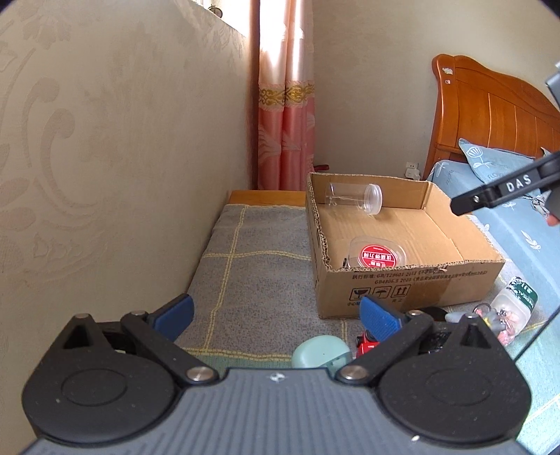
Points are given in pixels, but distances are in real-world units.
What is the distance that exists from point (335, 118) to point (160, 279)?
1.329m

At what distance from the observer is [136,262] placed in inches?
8.04

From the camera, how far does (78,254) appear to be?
0.130 metres

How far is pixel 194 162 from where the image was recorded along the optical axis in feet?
1.091

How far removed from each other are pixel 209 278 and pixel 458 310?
1.115 feet

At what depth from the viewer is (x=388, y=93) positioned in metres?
1.188

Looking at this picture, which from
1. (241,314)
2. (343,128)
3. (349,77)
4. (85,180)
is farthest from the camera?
(343,128)

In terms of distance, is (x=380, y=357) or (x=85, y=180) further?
(x=85, y=180)

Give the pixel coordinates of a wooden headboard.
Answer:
(490, 112)

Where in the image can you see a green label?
[526, 293]

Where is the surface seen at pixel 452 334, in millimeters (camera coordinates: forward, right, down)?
(72, 62, 35)

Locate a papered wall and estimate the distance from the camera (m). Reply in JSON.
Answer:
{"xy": [104, 157], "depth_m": 0.150}

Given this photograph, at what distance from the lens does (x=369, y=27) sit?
981 mm

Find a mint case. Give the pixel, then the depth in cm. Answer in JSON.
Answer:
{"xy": [320, 355], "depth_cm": 22.5}

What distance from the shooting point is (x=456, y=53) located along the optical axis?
3.133ft

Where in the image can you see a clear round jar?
[354, 197]

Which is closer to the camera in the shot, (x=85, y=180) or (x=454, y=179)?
(x=85, y=180)

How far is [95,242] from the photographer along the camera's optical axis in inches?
5.80

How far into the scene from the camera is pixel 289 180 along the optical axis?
81.3 centimetres

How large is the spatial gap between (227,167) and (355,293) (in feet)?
1.231

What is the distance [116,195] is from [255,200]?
353mm

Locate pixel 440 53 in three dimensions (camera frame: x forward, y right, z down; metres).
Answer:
(0.983, 0.923, -1.027)

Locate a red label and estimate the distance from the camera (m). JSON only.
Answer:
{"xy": [378, 253], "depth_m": 0.292}
